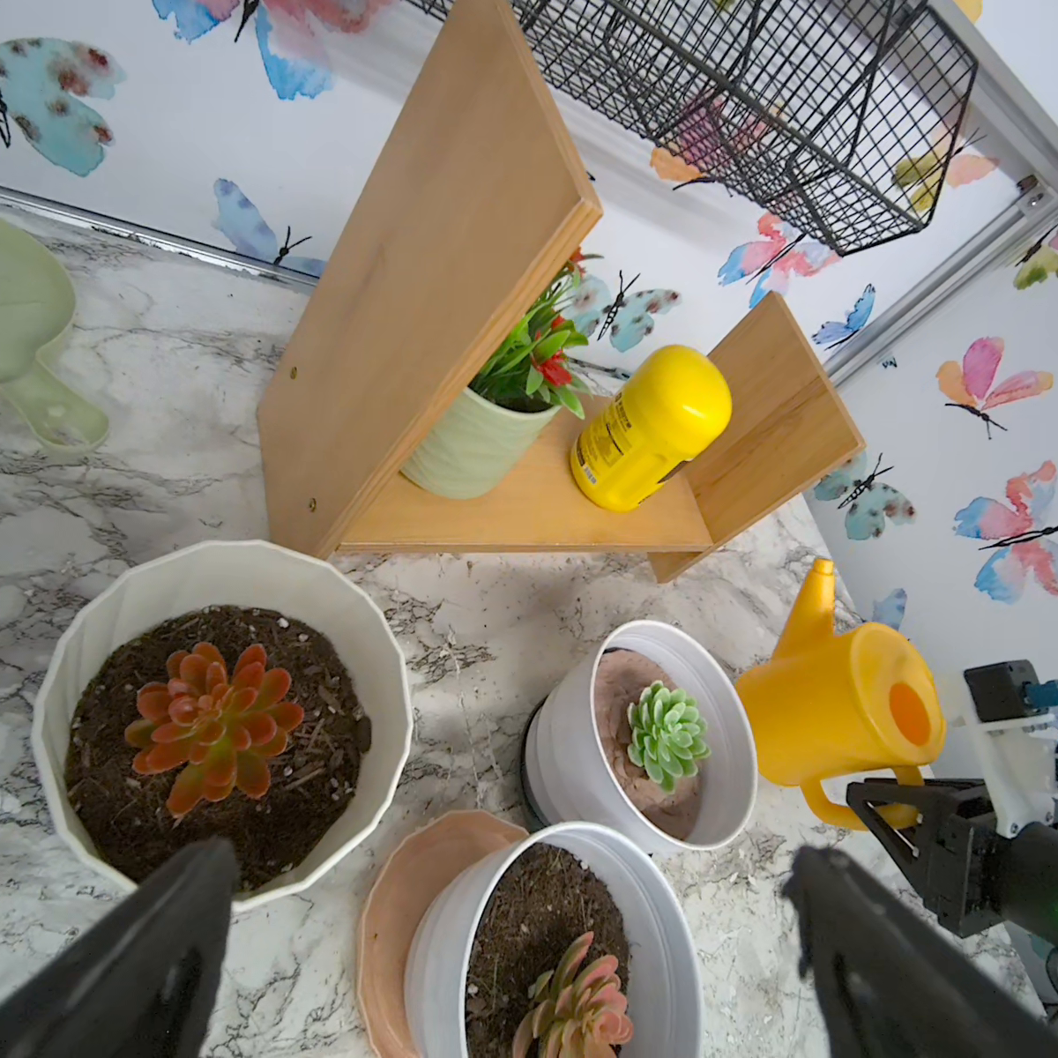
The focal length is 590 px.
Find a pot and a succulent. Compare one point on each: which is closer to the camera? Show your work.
Pot: at (218, 570), depth ≈ 27.5 cm
Succulent: at (212, 721), depth ≈ 24.3 cm
Comparison: 24.3 < 27.5
Closer to the camera: succulent
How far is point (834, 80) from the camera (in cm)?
50.2
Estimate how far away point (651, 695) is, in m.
0.374
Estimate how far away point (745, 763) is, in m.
0.385
